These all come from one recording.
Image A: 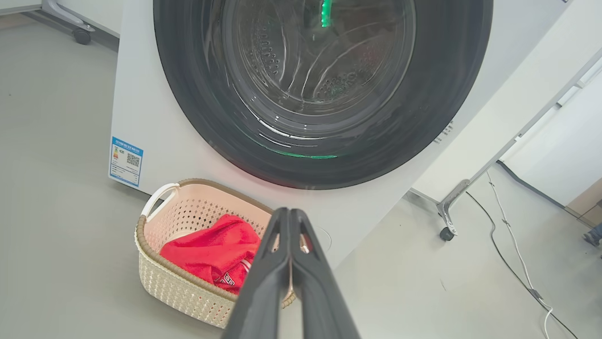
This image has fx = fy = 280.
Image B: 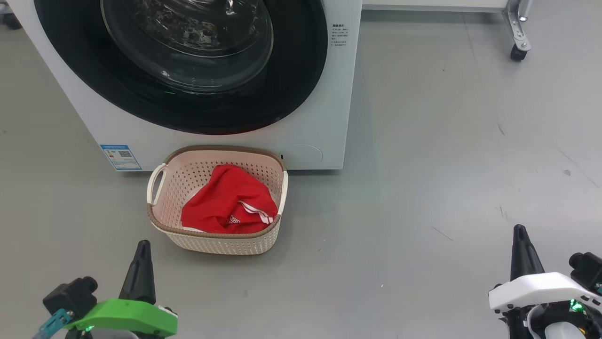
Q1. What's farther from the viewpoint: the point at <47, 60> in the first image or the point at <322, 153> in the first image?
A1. point at <47, 60> in the first image

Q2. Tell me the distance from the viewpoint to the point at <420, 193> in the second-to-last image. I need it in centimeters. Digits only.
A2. 127.6

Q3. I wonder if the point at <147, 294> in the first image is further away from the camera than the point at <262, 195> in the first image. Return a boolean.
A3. False

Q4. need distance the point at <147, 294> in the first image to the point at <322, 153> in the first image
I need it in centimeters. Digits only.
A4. 38.1

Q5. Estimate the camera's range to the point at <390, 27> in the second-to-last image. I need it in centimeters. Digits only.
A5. 43.2

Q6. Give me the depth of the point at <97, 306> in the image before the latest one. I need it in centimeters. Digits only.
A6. 38.7

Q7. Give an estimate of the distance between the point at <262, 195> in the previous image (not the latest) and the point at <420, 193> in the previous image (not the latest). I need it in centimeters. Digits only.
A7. 94.1

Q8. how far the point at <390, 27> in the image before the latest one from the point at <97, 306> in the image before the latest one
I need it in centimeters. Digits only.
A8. 61.1

